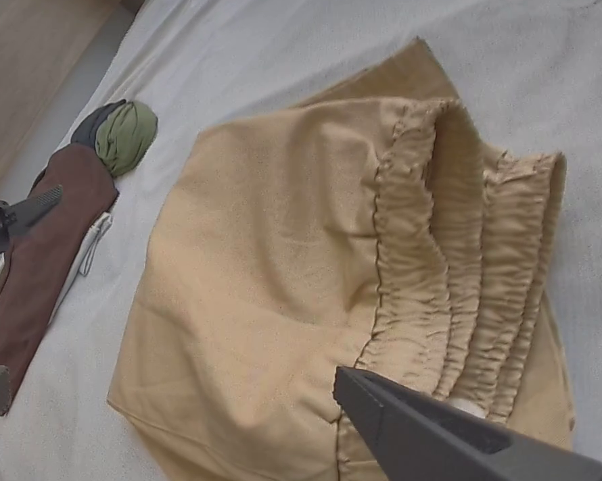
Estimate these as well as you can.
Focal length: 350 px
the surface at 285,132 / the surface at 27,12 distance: 114.9 cm
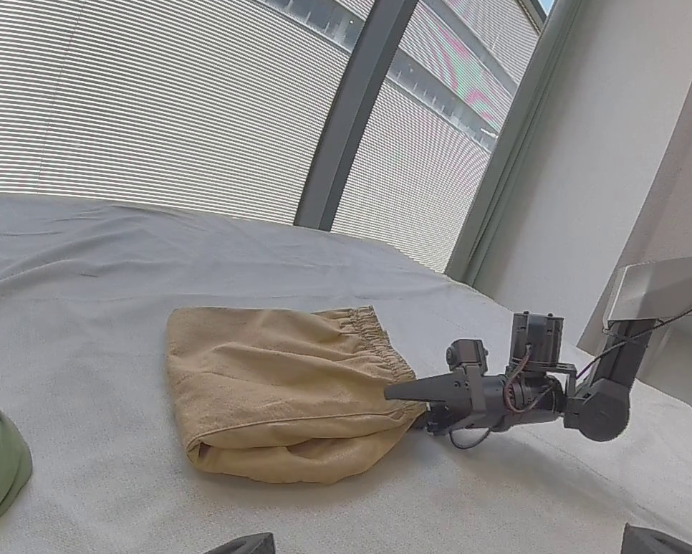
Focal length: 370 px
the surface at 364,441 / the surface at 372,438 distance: 1.0 cm
